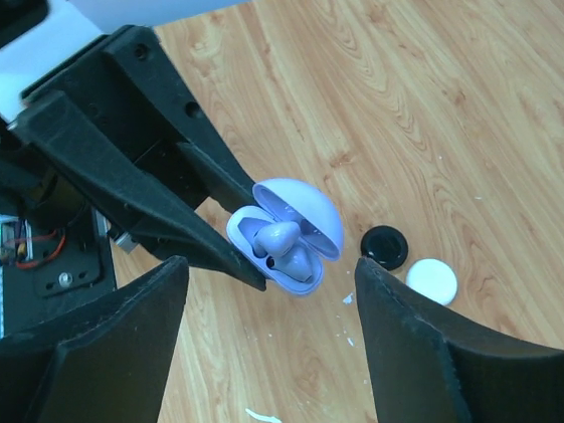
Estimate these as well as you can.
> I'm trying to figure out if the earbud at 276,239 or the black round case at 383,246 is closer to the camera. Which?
The earbud, by the look of it.
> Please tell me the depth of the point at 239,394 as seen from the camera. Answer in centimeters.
That's 36.4 centimetres.
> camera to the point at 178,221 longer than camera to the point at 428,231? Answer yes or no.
no
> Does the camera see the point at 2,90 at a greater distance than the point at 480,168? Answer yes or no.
no
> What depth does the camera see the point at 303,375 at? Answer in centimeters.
About 36.8 centimetres from the camera.
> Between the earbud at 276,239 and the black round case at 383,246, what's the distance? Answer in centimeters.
They're about 26.8 centimetres apart.
